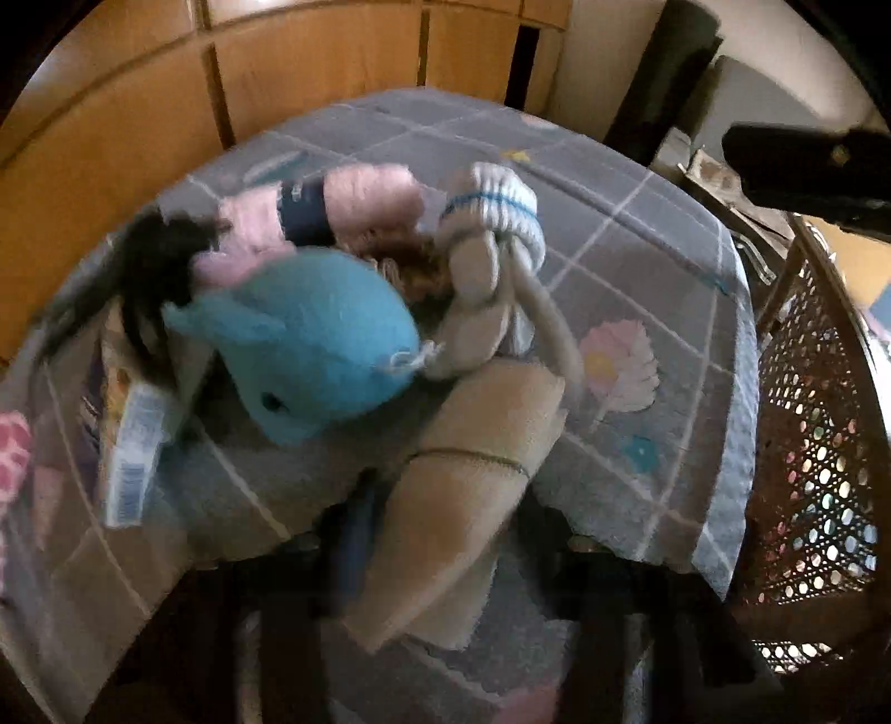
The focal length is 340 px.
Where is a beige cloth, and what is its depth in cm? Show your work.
Position in the image: (496, 428)
Edge pixels: (397, 482), (502, 529)
Apparent span = sqrt((502 - 397)^2 + (529 - 482)^2) = 115 px
Physical span: about 3.5 cm
Depth = focal length * physical span / apparent span = 340 * 3.5 / 115 = 10.3 cm
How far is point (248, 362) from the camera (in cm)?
8.6
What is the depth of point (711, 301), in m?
0.189
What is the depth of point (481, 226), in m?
0.122
